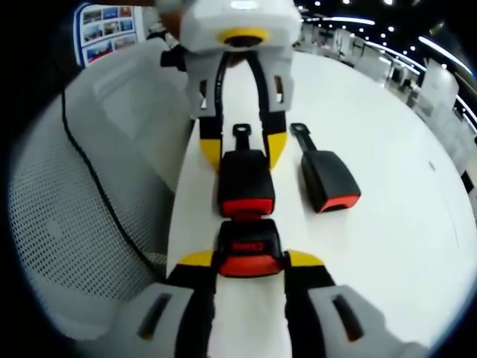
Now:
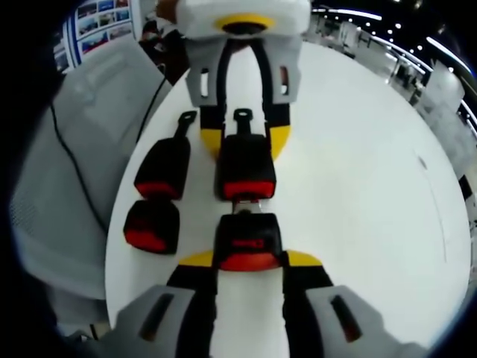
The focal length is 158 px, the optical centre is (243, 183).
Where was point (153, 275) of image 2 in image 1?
[248, 305]
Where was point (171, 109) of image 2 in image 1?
hidden
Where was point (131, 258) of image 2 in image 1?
hidden
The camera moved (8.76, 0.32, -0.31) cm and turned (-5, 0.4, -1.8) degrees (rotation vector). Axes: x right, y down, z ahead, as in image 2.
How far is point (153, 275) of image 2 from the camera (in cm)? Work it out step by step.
Same point in image 1: (248, 305)
Lens distortion: too large to triangulate
Depth ≈ 11.5 cm
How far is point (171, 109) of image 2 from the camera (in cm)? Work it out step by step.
Same point in image 1: hidden, so can't triangulate
Depth ≈ 24.7 cm
